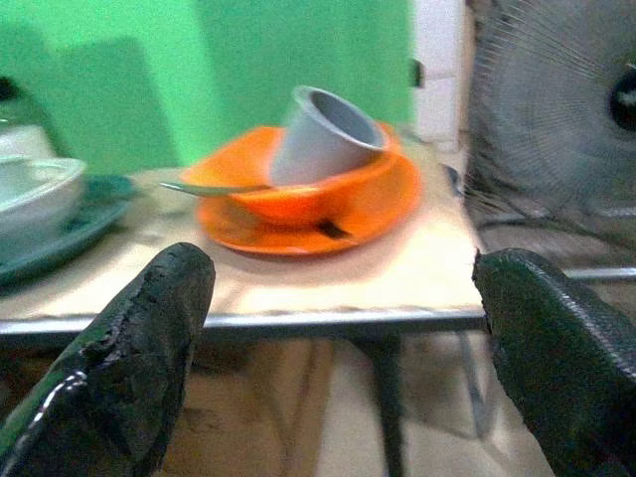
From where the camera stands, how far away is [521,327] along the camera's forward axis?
0.261 ft

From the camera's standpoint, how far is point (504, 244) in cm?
71.6

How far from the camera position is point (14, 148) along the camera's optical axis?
50.1 cm

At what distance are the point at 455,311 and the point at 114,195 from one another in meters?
0.35

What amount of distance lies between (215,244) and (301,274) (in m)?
0.10

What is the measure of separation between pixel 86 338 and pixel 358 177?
9.78 inches

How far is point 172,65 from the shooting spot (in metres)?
0.51

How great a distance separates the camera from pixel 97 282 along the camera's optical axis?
0.33 metres

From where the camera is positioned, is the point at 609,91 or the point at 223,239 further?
the point at 609,91

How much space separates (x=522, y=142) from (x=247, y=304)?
53.7 cm

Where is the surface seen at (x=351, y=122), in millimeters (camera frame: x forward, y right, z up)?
(367, 29, 104)

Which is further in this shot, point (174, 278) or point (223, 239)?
point (223, 239)

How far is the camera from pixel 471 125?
683 mm

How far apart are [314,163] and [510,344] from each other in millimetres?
247

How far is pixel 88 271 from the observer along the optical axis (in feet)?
1.12

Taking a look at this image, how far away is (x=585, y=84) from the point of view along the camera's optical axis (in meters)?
0.55

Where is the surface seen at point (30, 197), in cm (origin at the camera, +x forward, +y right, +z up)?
(33.0, -23.9, 3.2)

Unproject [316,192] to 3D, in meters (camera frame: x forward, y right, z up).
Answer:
(0.287, -0.002, 0.031)

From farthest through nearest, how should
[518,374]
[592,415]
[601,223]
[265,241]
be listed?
[601,223] → [265,241] → [518,374] → [592,415]

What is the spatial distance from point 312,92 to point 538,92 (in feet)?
1.37

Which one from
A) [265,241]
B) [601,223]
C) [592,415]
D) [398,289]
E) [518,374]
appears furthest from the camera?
[601,223]

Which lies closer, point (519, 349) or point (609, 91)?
point (519, 349)

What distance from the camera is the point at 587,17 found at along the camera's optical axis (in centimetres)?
53.7
